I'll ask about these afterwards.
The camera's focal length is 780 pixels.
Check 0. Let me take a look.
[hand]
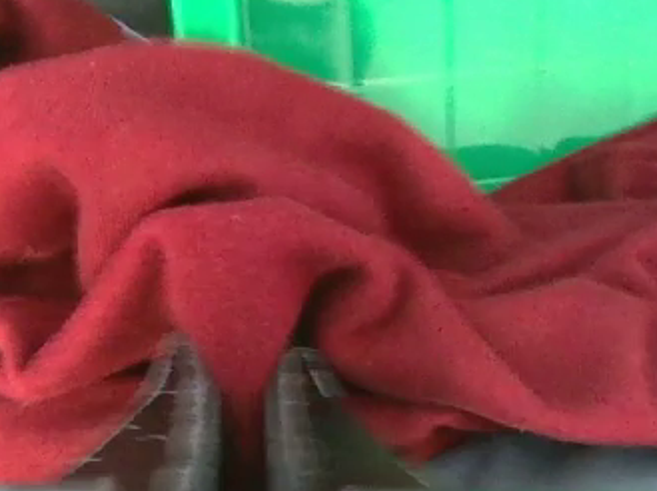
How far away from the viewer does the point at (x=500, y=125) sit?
About 217 mm.
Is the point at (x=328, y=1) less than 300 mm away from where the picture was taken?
Yes.
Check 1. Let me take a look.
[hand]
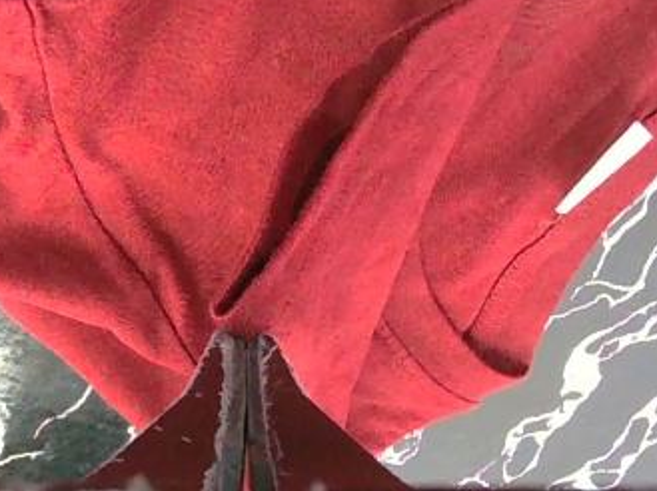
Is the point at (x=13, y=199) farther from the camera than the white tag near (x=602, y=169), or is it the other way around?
The white tag near (x=602, y=169).
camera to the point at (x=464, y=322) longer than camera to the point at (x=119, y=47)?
Yes.
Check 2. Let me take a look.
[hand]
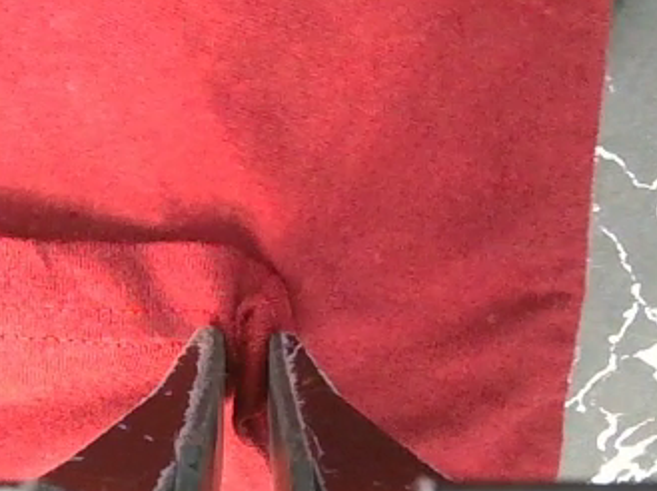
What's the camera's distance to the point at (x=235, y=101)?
About 142 mm.
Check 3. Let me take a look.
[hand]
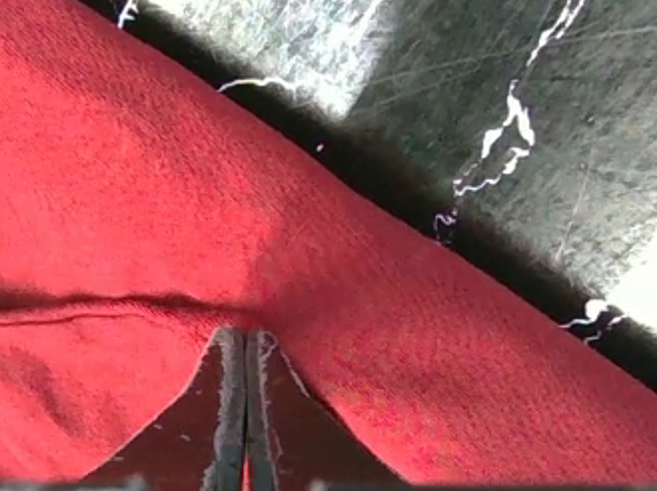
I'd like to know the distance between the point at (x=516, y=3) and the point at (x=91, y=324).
About 114 mm.
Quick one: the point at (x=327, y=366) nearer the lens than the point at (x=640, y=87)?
No.
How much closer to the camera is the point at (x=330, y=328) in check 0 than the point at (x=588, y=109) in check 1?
98 mm.
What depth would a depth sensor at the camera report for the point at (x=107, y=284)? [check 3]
About 172 mm.
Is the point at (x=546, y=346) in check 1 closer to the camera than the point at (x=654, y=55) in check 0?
No.
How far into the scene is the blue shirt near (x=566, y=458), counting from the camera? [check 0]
About 150 mm.
